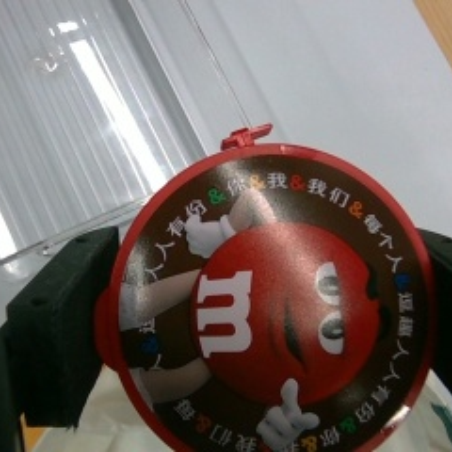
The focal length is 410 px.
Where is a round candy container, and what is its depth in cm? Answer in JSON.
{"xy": [268, 304], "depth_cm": 6.8}
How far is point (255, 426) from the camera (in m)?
0.070
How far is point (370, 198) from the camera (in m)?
0.069
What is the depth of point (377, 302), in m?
0.070
